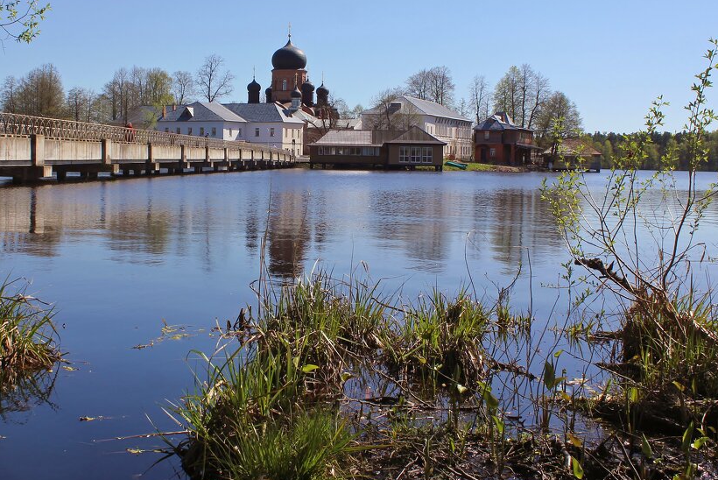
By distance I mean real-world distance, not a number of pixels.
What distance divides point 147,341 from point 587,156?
5.28m

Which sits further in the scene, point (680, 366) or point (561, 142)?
point (561, 142)

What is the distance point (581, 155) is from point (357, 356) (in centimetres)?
350

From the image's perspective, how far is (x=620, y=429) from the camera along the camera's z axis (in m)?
6.31

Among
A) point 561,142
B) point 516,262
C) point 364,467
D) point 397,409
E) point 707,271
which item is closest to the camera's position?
point 364,467

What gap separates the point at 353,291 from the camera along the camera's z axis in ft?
36.4

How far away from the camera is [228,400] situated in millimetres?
5218

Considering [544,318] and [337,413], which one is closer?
[337,413]

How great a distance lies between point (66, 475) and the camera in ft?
16.7

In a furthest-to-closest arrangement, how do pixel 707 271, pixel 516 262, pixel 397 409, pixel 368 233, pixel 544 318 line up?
pixel 368 233, pixel 516 262, pixel 707 271, pixel 544 318, pixel 397 409

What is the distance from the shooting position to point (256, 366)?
565 cm

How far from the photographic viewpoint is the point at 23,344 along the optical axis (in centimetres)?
718

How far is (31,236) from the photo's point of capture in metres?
17.1

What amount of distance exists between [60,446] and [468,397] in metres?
3.46

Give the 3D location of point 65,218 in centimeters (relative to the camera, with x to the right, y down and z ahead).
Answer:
(-836, -60, 2159)

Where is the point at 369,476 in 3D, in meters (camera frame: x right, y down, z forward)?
(0.06, 1.42, 4.76)

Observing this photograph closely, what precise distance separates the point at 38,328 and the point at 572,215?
5499mm

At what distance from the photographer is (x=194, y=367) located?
24.8 feet

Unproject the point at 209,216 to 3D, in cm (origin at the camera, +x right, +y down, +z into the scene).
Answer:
(-472, -73, 2433)

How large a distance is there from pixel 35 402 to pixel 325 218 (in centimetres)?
1844

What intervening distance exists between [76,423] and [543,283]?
9.00m

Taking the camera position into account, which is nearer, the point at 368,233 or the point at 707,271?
the point at 707,271

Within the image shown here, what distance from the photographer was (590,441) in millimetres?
5969
